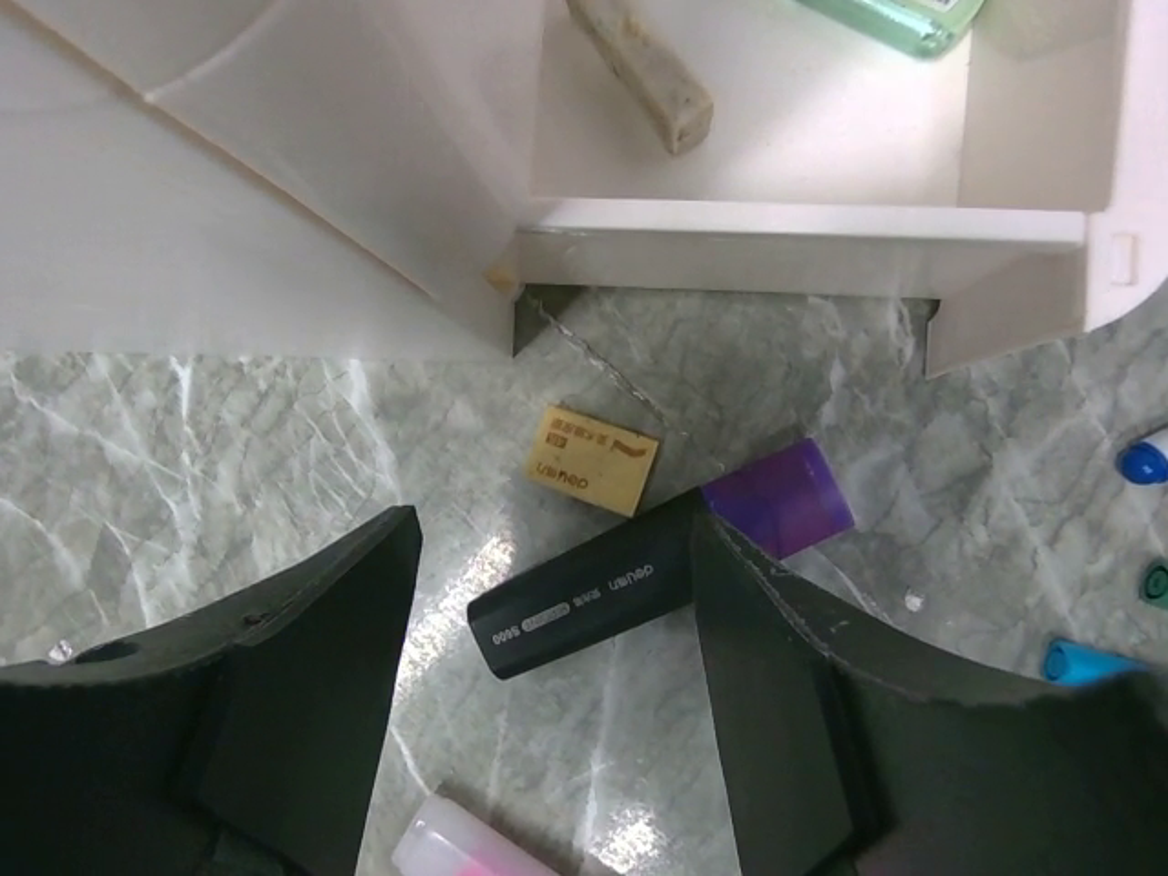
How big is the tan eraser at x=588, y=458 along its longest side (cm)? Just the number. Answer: 3.2
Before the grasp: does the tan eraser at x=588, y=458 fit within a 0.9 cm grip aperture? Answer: No.
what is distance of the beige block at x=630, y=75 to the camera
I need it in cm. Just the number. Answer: 18.1
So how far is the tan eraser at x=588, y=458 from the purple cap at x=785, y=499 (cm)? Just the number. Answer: 5.2
